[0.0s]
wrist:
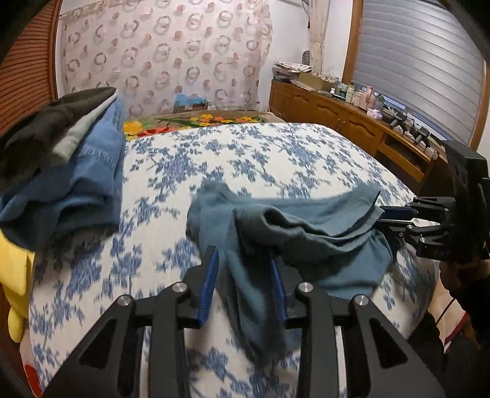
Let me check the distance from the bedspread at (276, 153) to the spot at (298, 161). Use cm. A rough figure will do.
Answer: about 4 cm
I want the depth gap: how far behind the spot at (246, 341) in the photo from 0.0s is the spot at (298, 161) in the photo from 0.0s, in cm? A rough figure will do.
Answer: about 21 cm
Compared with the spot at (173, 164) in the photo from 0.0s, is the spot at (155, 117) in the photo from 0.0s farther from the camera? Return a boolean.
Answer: true
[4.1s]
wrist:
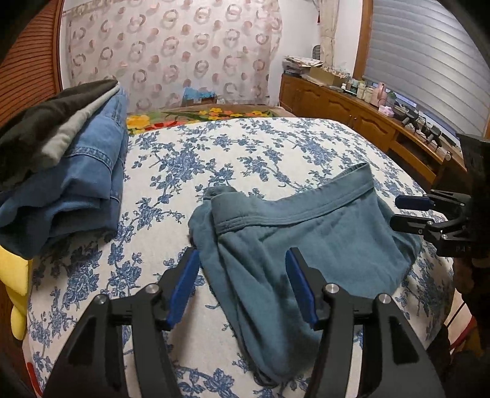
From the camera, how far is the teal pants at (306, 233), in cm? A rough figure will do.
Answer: about 16 cm
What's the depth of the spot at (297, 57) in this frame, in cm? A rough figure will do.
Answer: about 162 cm
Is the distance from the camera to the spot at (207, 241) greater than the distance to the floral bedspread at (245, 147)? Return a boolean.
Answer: false
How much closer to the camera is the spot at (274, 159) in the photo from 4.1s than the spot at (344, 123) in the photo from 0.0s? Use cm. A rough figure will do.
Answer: 101 cm
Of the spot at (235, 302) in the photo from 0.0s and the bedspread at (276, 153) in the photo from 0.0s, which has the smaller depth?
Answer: the spot at (235, 302) in the photo from 0.0s
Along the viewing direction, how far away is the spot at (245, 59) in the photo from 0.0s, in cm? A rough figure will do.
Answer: about 161 cm
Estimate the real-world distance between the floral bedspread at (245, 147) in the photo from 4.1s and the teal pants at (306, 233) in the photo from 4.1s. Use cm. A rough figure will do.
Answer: about 18 cm
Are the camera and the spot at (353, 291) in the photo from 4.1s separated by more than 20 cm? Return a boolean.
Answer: false
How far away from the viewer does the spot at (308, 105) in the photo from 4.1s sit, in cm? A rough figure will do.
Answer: about 165 cm
